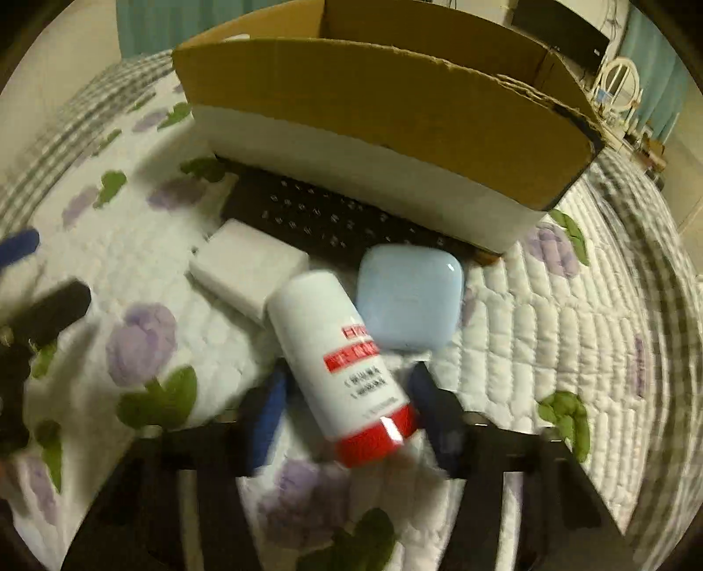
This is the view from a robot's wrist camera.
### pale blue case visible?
Yes.

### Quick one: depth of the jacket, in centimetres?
Not in the image.

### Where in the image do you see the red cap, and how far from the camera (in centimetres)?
(375,439), 8.1 cm

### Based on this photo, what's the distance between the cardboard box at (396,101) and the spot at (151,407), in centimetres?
Approximately 16.6 cm.

